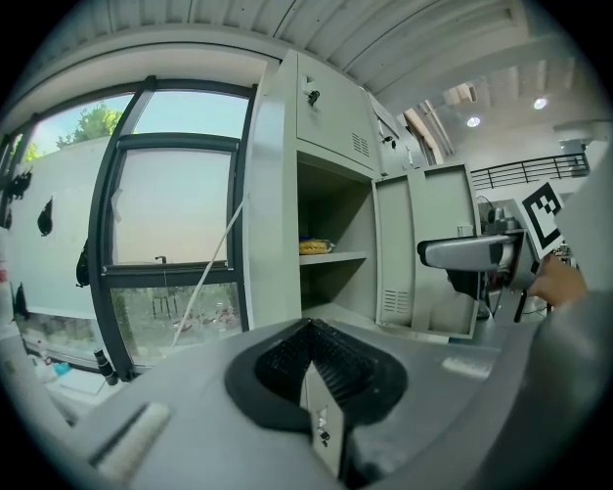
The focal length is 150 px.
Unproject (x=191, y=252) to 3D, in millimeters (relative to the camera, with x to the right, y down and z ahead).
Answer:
(-671, 44, 733)

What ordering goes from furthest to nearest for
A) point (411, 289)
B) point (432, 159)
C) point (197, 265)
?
point (432, 159) → point (197, 265) → point (411, 289)

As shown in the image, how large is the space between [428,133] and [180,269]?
6.51 metres

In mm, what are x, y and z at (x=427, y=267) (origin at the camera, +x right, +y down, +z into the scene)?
(285, 53, 286)

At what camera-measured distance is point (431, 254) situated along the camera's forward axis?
138 millimetres

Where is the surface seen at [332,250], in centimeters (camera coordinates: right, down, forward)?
(10.4, 2.3, 57.2)

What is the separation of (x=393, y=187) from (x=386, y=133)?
0.30 meters

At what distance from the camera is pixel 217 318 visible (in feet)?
3.20

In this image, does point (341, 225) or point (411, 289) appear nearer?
point (411, 289)

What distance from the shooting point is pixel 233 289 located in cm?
92.8

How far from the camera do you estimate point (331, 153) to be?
1.000 ft

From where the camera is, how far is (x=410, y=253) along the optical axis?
32.2cm

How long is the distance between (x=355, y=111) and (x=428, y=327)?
656 mm

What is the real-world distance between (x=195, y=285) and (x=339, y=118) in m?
0.98

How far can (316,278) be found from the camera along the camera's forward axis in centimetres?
67.7

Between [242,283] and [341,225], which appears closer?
[341,225]

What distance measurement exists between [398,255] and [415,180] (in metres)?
0.20

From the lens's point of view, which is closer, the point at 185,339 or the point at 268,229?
the point at 268,229

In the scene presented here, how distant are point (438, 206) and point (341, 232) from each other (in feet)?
1.04

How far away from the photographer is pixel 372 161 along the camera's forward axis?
1.256 ft

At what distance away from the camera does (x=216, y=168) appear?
2.667 feet

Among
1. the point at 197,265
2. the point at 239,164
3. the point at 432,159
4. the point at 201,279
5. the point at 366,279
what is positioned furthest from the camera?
the point at 432,159

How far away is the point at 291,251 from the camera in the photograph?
0.809 ft
